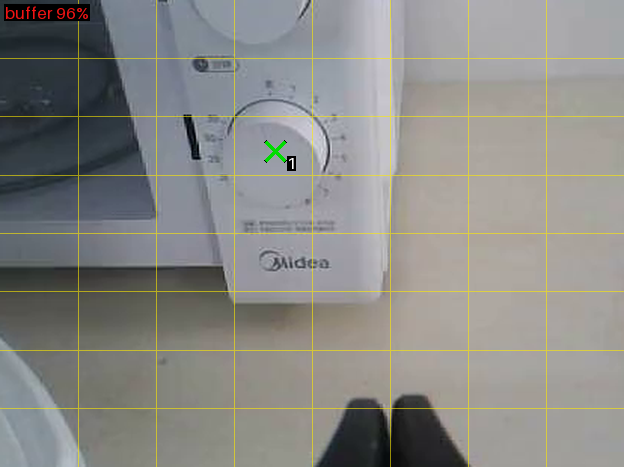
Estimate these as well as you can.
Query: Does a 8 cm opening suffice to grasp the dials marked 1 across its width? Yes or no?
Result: yes
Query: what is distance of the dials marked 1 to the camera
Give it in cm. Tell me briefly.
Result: The dials marked 1 sits about 32.7 cm away.
